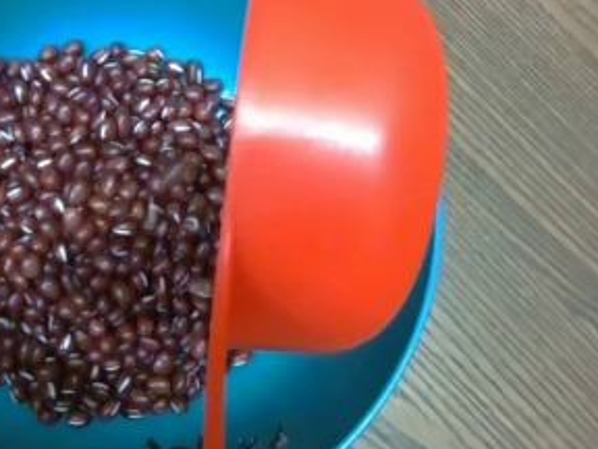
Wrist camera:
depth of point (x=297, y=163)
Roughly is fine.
approximately 10 cm

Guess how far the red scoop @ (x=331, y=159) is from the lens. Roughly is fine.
approximately 10 cm

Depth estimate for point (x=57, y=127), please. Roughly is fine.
approximately 20 cm

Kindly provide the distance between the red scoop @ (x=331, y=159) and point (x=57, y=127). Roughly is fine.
approximately 13 cm

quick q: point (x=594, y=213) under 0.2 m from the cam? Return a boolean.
false

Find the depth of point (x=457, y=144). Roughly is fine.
approximately 30 cm

